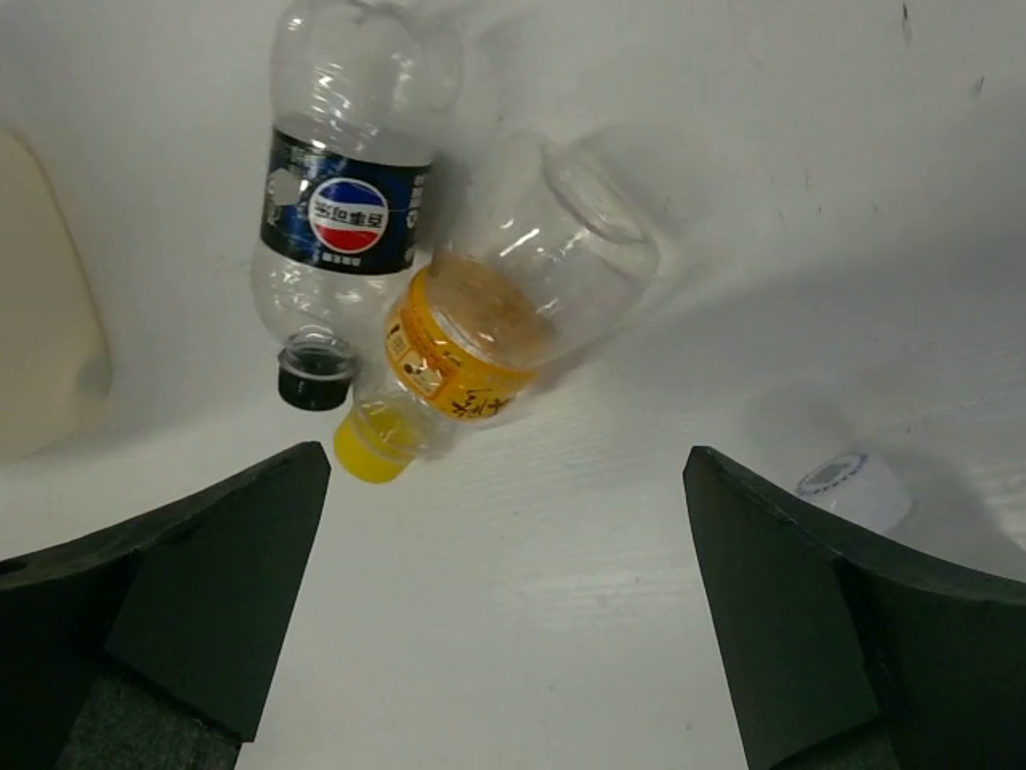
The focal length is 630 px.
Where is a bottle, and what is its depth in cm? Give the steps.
Pixel: (364, 72)
Opposite edges: (265, 197), (418, 212)
Size in the image = sqrt((418 - 265)^2 + (212 - 197)^2) = 154 px
Physical size: about 5.2 cm
Distance = focal length * physical size / size in the image = 630 * 5.2 / 154 = 21.3 cm
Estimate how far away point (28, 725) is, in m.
0.067
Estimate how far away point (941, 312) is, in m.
0.200
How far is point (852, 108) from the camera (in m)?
0.199
